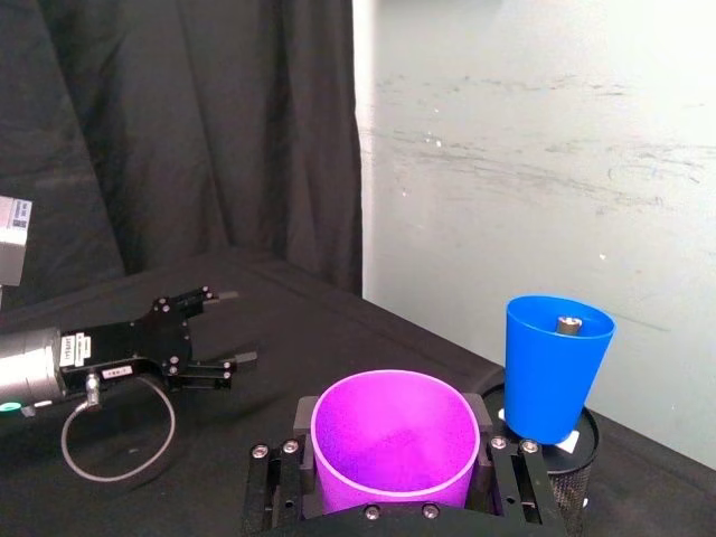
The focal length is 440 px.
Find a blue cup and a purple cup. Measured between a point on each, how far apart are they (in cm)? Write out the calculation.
Blue cup: at (550, 366), depth: about 25.6 cm
Purple cup: at (394, 433), depth: about 16.5 cm
Gap in the image plane: about 9.9 cm
Depth gap = 25.6 - 16.5 = 9.1 cm
Total distance = sqrt(gap in the image plane^2 + depth gap^2) = sqrt(9.9^2 + 9.1^2) = 13.4 cm
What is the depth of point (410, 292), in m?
1.021
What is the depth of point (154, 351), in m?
0.366
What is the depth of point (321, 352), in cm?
55.4
